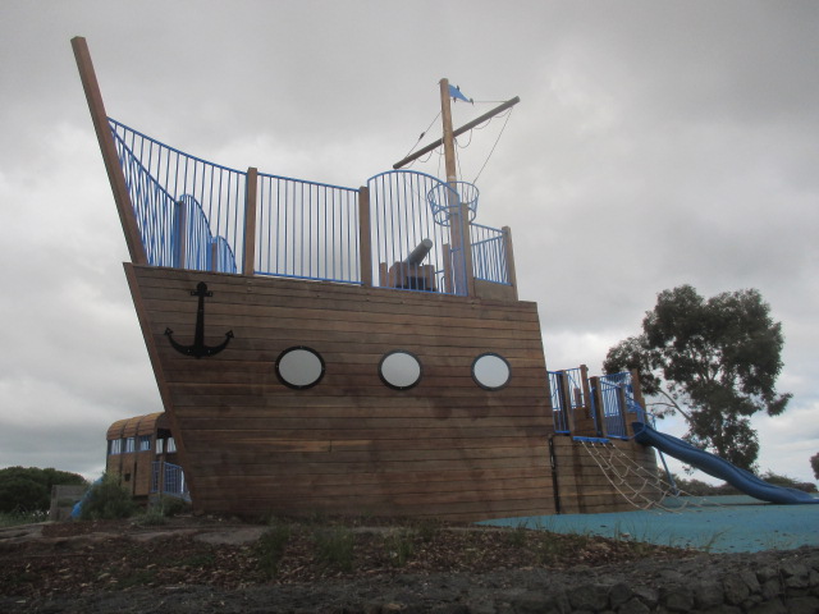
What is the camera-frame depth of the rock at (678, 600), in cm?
445.7
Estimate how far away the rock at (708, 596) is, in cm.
456.2
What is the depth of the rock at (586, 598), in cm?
430.5
